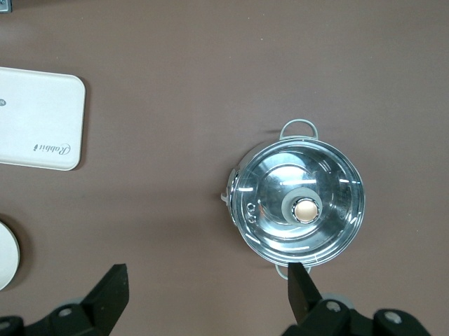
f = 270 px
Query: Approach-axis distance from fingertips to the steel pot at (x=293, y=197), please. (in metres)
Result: 0.296
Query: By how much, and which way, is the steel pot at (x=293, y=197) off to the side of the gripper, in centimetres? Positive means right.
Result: 12.8
